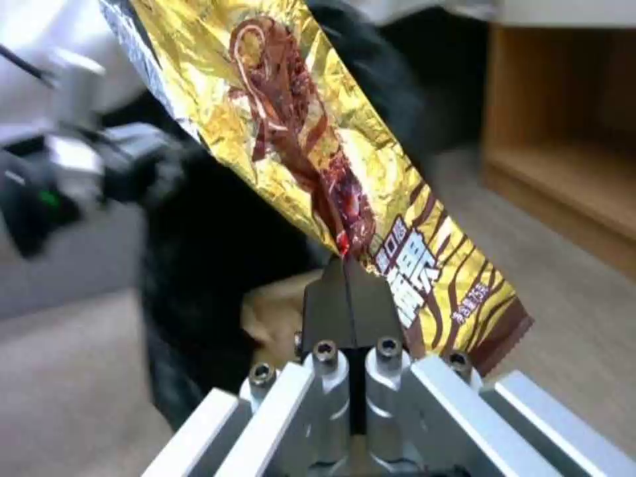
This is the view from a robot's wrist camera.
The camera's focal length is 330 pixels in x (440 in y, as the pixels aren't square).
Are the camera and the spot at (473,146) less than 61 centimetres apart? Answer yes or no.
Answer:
no
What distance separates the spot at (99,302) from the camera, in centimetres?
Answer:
67.5
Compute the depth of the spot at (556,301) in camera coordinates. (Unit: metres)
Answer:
0.493
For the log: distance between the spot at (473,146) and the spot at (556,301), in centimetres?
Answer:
55.6
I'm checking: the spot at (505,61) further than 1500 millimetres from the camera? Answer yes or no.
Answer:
no
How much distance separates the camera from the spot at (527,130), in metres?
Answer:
0.751
